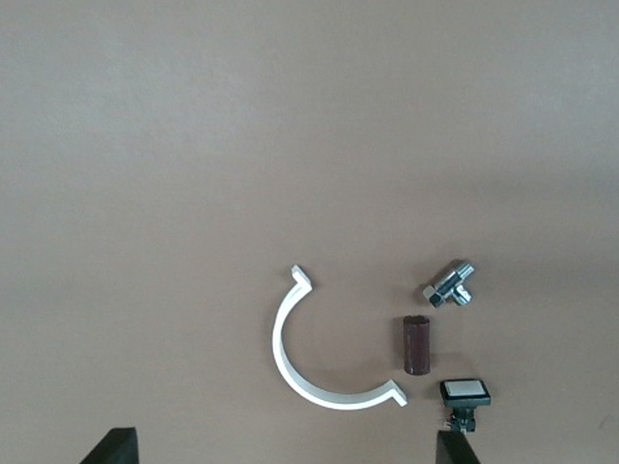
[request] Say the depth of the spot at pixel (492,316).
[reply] 0.560 m
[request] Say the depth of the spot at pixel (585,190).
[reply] 0.532 m
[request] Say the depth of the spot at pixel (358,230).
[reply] 0.549 m
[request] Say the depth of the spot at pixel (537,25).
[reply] 0.505 m
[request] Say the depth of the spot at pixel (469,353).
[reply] 0.569 m
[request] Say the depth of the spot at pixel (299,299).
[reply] 0.563 m
